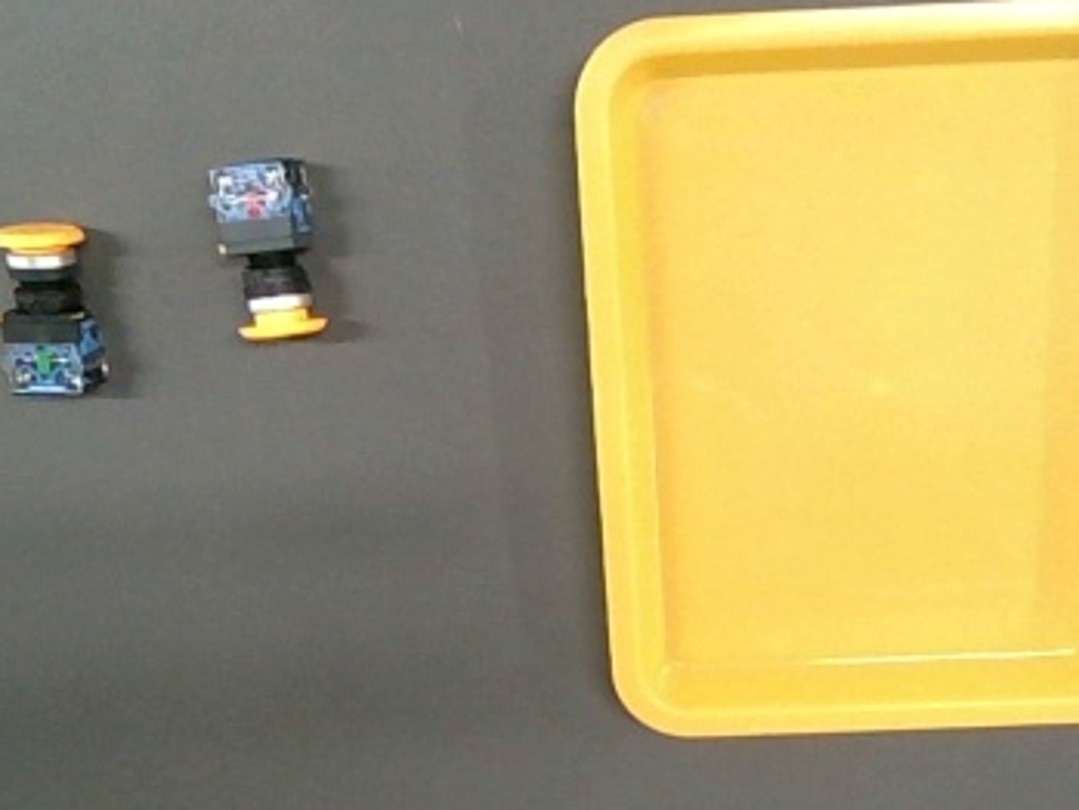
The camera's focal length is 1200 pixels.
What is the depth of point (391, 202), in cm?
54.9
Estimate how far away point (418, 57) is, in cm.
53.0
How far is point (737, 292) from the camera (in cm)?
55.3
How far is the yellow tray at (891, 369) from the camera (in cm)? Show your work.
Actual size: about 33.3 cm
Edges: (888, 8), (914, 728)
Apparent size = sqrt((914 - 888)^2 + (728 - 8)^2) = 720 px
Depth = focal length * actual size / apparent size = 1200 * 33.3 / 720 = 55.5 cm
